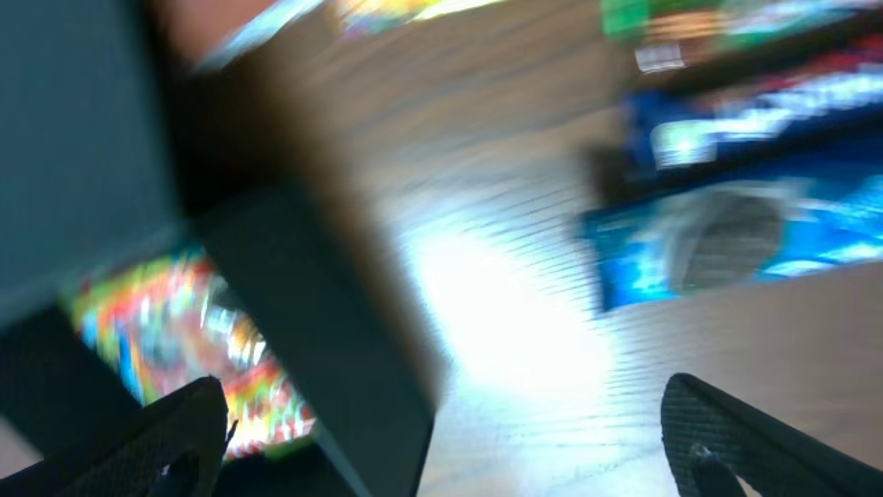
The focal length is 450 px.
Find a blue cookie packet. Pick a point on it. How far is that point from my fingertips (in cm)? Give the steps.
Where the fingertips would meet: at (436, 411), depth ≈ 9.5 cm
Blue cookie packet: at (780, 221), depth ≈ 15.6 cm
Ahead = object depth - fingertip depth = 15.6 - 9.5 = 6.1 cm
Right of the fingertips ≈ 12.1 cm
Down from the fingertips ≈ -4.4 cm
Straight-line distance = √(ahead² + right² + down²) = √(6.1² + 12.1² + (-4.4)²) = 14.2 cm
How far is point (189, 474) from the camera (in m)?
0.083
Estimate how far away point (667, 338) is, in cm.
22.9
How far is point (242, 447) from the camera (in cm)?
30.0
